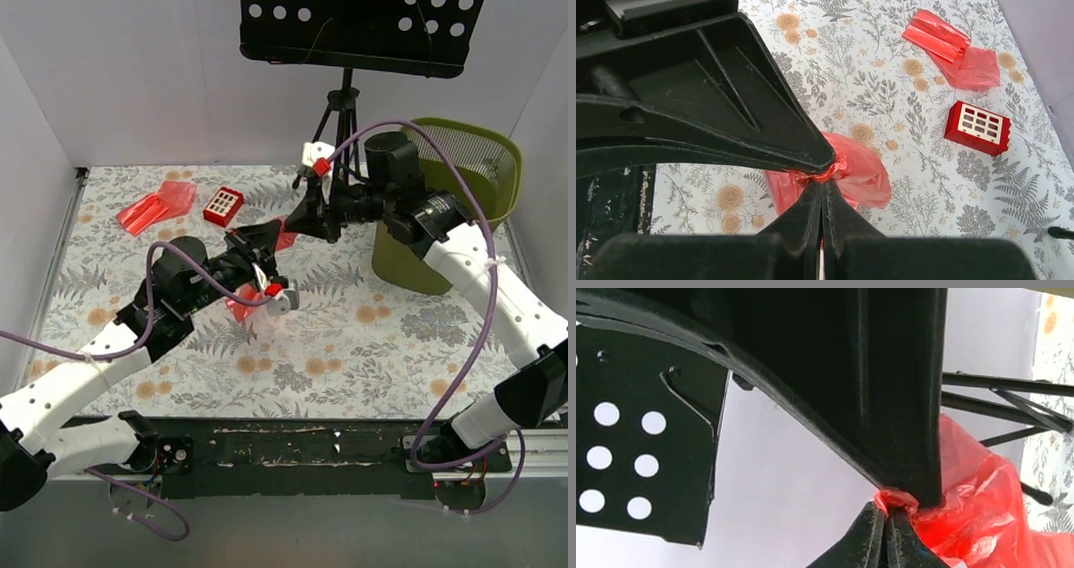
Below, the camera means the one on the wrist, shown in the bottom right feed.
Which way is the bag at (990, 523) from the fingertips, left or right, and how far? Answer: Roughly 1.6 inches to the right.
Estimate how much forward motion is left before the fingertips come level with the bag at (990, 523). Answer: 0.4 inches more.
